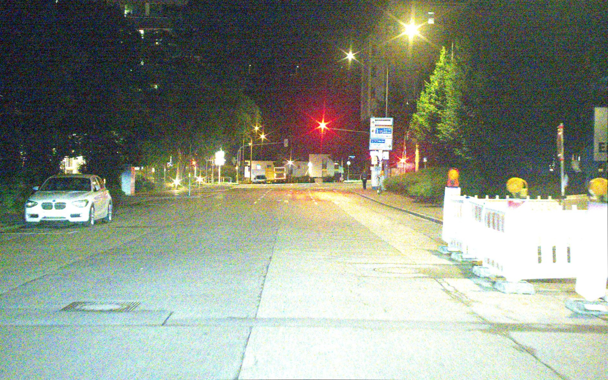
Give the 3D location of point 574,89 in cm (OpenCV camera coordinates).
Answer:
(879, -311, 3495)

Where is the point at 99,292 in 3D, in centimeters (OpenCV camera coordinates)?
(-252, 132, 1356)

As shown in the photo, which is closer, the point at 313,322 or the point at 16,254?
the point at 313,322

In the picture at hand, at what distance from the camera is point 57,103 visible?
37.2 m

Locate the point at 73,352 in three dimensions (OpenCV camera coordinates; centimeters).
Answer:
(-195, 142, 927)

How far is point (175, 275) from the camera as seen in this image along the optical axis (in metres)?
15.7

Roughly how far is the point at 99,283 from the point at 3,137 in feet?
65.8

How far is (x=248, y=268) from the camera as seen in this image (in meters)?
17.2

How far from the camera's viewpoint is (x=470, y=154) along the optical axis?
42.5 m

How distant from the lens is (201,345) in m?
9.70

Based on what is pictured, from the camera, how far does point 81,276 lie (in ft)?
51.0

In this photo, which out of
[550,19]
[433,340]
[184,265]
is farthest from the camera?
[550,19]

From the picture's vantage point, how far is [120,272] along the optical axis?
53.0 feet

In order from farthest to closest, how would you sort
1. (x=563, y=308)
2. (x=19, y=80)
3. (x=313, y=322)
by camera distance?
(x=19, y=80)
(x=563, y=308)
(x=313, y=322)

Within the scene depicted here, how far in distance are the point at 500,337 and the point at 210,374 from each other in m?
3.45

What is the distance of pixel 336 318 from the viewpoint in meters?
11.5

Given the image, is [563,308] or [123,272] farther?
[123,272]

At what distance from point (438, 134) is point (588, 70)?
1447 centimetres

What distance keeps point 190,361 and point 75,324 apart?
2435mm

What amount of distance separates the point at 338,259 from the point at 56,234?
856cm

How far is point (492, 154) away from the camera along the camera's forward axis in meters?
41.1

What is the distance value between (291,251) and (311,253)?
51 centimetres

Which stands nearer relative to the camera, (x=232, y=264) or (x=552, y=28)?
(x=232, y=264)
